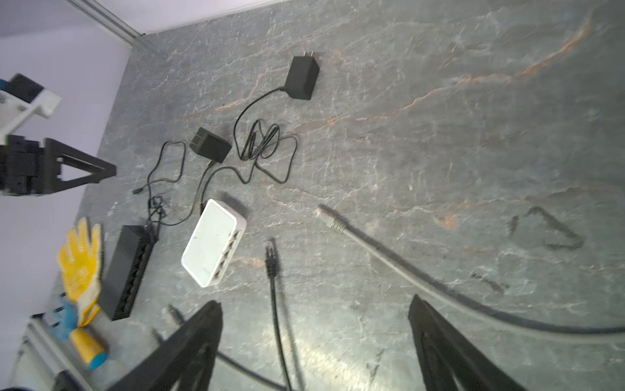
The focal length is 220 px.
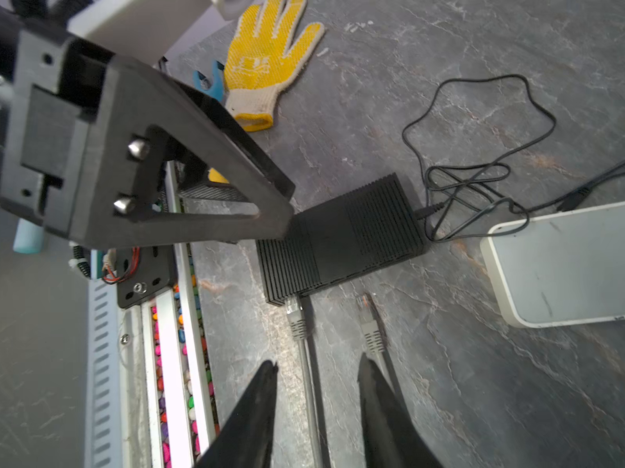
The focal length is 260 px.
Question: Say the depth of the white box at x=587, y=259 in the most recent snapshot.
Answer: 173 millimeters.

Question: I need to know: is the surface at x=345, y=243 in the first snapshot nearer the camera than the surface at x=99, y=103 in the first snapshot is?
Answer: Yes.

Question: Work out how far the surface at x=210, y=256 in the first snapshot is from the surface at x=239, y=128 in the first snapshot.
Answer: 195 millimeters.

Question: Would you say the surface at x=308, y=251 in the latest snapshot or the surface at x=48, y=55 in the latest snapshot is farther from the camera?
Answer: The surface at x=308, y=251 in the latest snapshot.

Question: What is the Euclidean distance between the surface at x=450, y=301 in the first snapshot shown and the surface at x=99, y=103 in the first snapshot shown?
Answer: 872 millimeters.

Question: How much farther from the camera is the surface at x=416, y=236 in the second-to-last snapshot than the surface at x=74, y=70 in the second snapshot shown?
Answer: 146 millimeters.

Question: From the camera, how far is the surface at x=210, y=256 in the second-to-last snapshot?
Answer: 314 millimeters.

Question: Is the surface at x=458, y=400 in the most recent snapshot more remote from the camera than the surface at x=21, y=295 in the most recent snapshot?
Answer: No.

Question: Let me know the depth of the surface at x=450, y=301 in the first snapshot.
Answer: 209 millimeters.

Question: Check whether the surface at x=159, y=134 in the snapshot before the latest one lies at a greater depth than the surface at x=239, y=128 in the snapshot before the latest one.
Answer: Yes.

